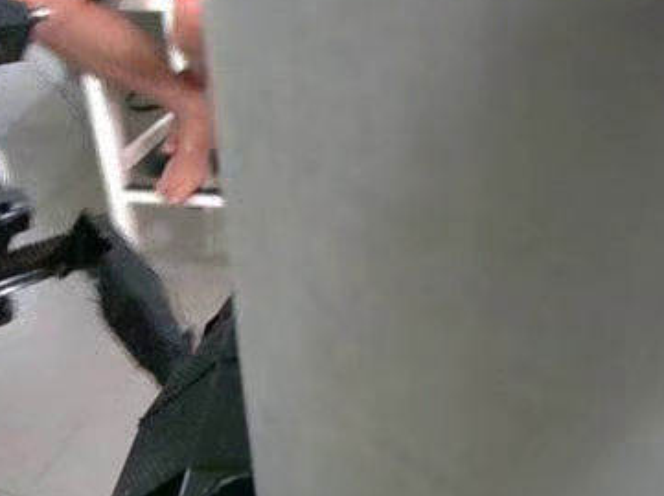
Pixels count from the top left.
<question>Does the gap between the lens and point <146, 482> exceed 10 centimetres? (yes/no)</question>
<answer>No.</answer>
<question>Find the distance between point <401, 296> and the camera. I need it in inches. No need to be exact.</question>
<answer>That's 2 inches.</answer>
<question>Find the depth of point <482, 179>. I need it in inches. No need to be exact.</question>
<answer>2 inches from the camera.</answer>
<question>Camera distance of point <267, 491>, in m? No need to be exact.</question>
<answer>It's 0.06 metres away.</answer>
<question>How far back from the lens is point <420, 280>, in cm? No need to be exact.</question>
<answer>I'd say 5 centimetres.</answer>
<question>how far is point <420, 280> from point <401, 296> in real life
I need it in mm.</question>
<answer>Just about 2 millimetres.</answer>
